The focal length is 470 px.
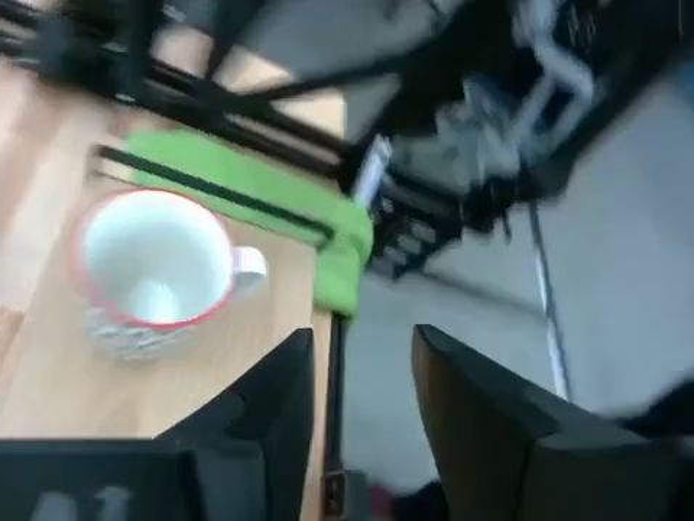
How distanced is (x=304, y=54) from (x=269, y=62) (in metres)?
1.511

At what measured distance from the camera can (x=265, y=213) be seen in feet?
1.353

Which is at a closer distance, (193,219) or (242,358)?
(193,219)

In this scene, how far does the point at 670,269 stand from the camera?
9.641 feet

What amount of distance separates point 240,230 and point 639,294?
281.5cm

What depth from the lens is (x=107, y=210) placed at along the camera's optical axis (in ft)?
0.809

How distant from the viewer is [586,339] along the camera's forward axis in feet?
7.312

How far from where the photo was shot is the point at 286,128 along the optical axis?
664mm

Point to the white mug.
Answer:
(152, 268)

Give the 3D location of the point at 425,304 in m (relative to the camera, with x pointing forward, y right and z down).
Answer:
(1.837, 0.301, 0.171)

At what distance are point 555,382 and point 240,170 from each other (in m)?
1.837

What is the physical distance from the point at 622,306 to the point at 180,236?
2.712 m

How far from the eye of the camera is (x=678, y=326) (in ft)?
8.814

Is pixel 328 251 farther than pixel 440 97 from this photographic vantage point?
Yes

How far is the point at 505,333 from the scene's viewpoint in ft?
6.510

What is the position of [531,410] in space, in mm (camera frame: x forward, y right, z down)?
(67, 26, 21)

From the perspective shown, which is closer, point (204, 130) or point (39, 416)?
point (39, 416)

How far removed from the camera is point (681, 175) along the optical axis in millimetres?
3725
